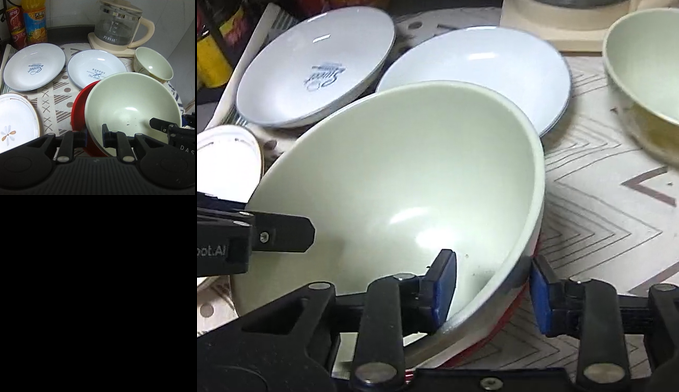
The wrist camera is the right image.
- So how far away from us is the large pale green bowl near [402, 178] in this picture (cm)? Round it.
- From where the picture was taken, the large pale green bowl near [402, 178] is about 22 cm away.
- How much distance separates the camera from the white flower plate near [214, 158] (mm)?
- The estimated depth of the white flower plate near [214, 158] from the camera is 369 mm.
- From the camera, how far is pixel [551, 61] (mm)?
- Pixel [551, 61] lies at roughly 316 mm from the camera.
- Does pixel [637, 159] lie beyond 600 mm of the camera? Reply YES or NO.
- NO
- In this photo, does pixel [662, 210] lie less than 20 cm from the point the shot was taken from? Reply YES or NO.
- NO
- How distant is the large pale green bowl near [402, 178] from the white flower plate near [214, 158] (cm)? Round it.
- Taking depth into account, the white flower plate near [214, 158] and the large pale green bowl near [402, 178] are 27 cm apart.
